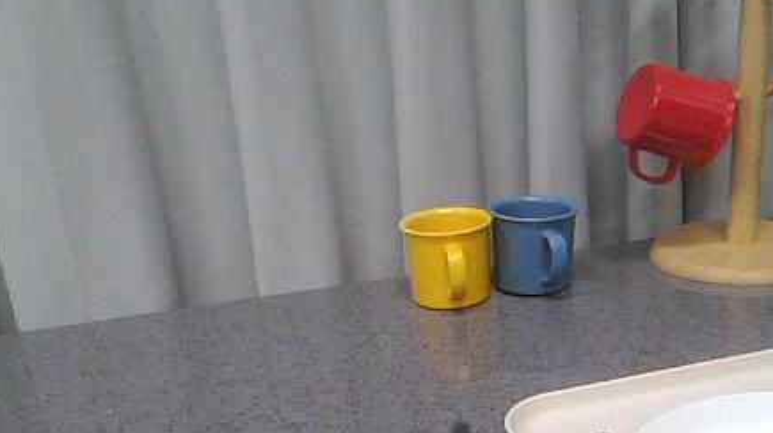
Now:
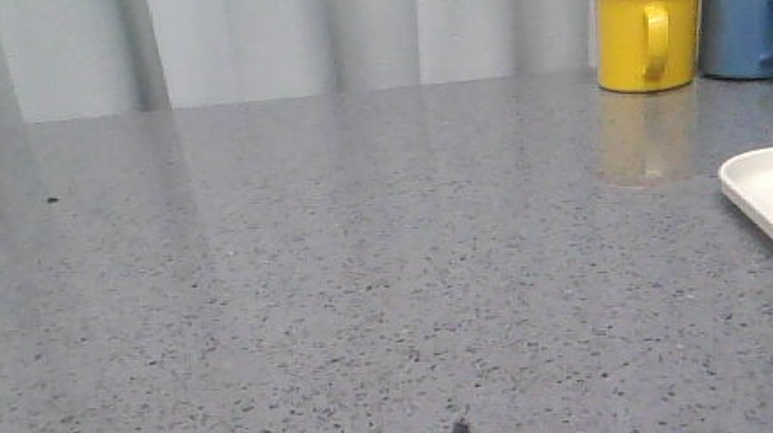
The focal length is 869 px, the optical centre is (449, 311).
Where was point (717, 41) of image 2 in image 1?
[506, 266]
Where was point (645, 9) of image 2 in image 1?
[446, 248]
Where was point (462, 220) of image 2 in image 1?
out of view
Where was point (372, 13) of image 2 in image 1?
[210, 236]
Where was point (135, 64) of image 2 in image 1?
out of view
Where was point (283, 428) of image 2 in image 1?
out of view
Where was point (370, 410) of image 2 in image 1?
out of view
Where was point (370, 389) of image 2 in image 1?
out of view
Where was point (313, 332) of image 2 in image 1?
out of view
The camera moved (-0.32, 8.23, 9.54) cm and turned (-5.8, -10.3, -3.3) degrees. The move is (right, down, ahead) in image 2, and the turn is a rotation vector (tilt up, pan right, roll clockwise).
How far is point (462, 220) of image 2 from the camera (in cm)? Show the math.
In image 1: out of view, so can't triangulate
Depth ≈ 41.9 cm
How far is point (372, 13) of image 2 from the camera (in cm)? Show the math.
In image 1: (210, 236)
Lens distortion: small
With the camera's turn undone = (210, 236) rotated by (5.8, 10.3, 3.3) degrees = (377, 141)
Shift in y = 141 - 13 = 128 px
Pixels from centre = 141 - 311 = -170 px
Depth = (focal length × move down - pixels from centre × move ahead) / shift = (869 × 8.23 - (-170) × 9.54) / 128 = (7151.87 - (-1621.8)) / 128 = 8773.67 / 128 = 68.5 cm
